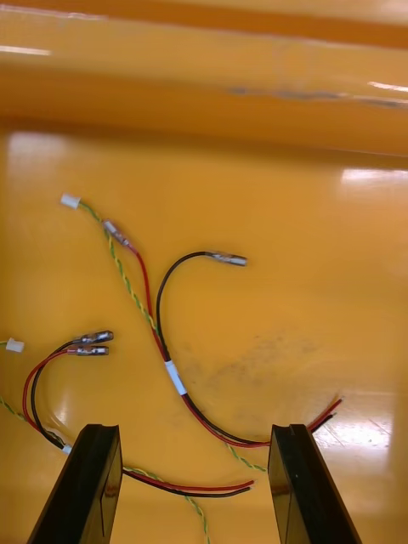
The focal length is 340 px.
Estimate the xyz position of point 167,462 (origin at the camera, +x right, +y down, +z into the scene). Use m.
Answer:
(-0.018, 0.120, 0.209)

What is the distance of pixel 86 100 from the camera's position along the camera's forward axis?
0.131 meters

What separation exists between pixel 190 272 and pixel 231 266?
0.073 ft

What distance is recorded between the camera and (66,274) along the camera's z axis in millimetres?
182

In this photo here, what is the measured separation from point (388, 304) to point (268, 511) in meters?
0.155

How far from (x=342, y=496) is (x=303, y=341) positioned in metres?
0.115

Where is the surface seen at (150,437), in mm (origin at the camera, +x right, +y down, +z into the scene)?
(-29, 102, 205)

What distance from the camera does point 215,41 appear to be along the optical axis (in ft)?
0.328

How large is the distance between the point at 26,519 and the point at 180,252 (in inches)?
8.10

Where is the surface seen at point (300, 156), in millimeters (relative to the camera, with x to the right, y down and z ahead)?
(53, -58, 170)

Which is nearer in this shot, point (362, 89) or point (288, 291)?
point (362, 89)

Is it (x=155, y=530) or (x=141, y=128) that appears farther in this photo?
(x=155, y=530)

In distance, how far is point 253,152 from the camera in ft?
0.556

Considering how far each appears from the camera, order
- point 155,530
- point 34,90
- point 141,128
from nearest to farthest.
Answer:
point 34,90, point 141,128, point 155,530

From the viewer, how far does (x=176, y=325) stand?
18.9 centimetres

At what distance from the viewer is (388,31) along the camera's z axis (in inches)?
6.19

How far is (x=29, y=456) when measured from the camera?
20.7cm

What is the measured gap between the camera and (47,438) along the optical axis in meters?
0.198

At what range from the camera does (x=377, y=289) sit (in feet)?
0.611

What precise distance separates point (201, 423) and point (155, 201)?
0.132 m

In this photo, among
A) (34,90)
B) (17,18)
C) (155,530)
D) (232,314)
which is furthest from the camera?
(155,530)

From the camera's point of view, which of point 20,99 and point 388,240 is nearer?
point 20,99

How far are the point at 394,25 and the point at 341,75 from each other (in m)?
0.092
